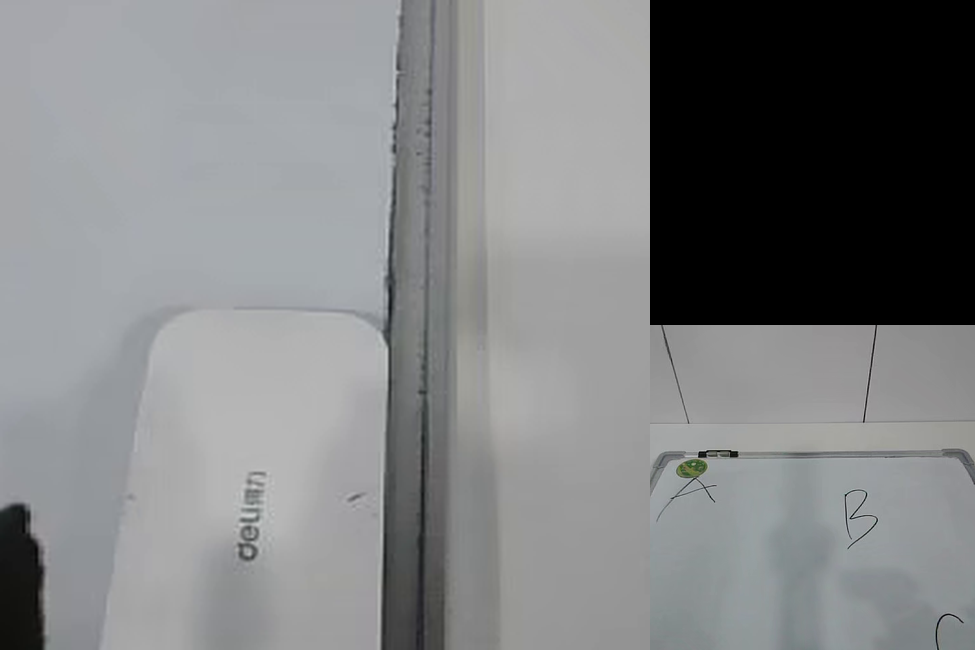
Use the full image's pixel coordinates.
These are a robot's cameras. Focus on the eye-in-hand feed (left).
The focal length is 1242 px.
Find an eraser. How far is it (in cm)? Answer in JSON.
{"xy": [242, 574], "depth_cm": 28.4}
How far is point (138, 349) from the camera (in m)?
0.36
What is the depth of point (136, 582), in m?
0.28
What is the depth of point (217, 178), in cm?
39.5
